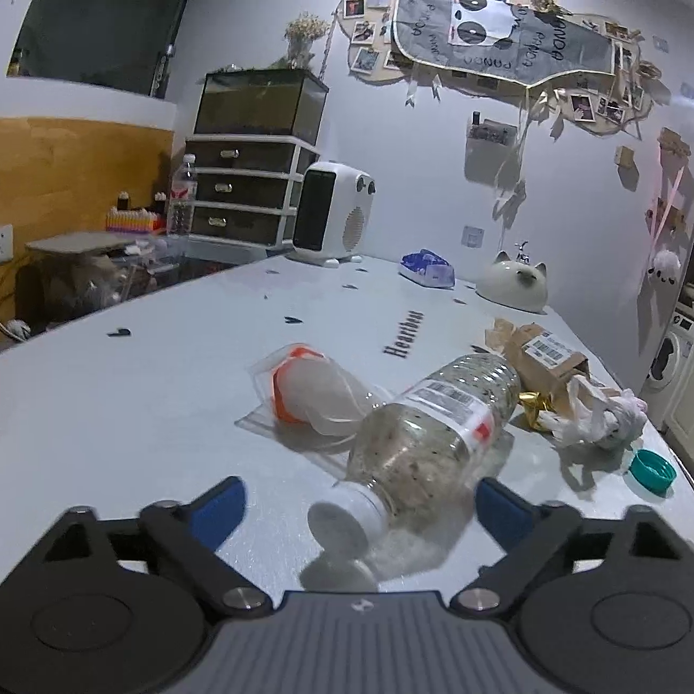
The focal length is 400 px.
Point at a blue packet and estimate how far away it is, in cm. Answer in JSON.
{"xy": [428, 269], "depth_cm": 85.5}
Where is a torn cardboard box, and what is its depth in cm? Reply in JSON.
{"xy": [544, 354], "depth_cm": 40.4}
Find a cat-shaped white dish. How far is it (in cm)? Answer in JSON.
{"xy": [513, 282], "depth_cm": 84.9}
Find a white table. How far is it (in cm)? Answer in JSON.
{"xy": [121, 405], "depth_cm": 26.3}
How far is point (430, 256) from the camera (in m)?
0.866
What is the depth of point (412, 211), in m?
1.037
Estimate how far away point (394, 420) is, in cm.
20.0
